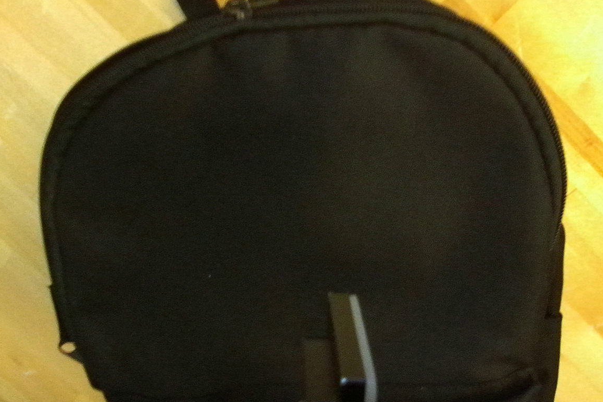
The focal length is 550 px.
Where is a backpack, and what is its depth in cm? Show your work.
Position in the image: (302, 181)
Endpoints: (52, 295), (564, 172)
Size in the image = √((564 - 52)² + (295 - 172)²) = 527 px
True size ≈ 30.8 cm
Depth = focal length × true size / size in the image = 550 × 30.8 / 527 = 32.1 cm
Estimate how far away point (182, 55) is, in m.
0.286
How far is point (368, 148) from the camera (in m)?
0.294
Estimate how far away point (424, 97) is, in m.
0.282
